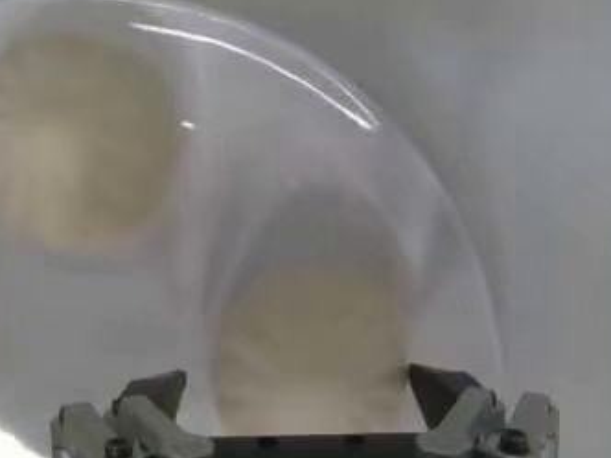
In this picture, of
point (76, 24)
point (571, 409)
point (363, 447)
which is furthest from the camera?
point (571, 409)

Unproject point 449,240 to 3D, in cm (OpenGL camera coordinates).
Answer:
(6.0, -0.5, -25.5)

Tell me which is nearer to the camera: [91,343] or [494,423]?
[494,423]

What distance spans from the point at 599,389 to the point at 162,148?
22.4 centimetres

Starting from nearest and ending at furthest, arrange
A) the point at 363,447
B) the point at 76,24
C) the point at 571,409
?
the point at 363,447
the point at 76,24
the point at 571,409

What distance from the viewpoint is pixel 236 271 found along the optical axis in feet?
0.84

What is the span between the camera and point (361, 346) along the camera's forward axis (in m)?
0.27

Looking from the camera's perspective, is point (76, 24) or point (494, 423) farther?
point (76, 24)

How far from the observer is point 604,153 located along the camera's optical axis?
29.4 cm

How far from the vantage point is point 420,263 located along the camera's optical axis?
258 mm

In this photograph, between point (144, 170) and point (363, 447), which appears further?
point (144, 170)

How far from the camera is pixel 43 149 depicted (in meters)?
0.24

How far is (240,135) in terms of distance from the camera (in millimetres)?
255

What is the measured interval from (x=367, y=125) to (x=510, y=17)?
0.10 metres

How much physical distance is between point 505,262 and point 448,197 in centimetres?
5.1

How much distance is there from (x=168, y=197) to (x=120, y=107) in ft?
0.14

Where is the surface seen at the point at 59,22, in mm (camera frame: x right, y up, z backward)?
(-96, 80, -234)

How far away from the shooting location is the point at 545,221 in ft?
0.94

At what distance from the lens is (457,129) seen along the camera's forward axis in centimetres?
28.3

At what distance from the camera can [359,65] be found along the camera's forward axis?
27.9cm

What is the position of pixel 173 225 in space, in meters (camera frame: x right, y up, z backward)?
(-0.055, 0.001, -0.253)

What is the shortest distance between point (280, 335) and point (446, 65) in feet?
0.48

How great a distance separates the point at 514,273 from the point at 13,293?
217 mm
